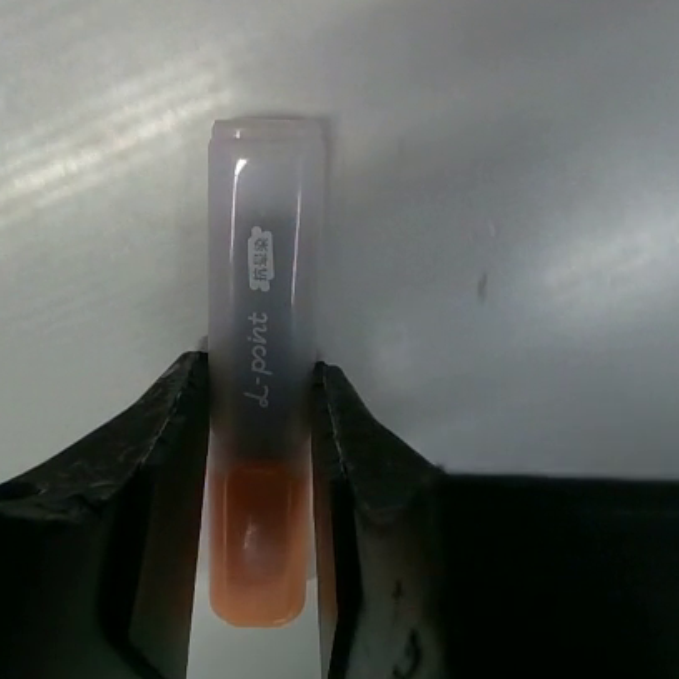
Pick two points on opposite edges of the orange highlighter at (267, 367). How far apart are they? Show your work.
True size ~ 11.6 cm
Edges: (267, 118), (267, 624)
Size in the image = 624 - 118 = 506 px
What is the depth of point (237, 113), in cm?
13.9
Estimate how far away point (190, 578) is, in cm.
11.6
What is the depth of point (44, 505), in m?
0.07
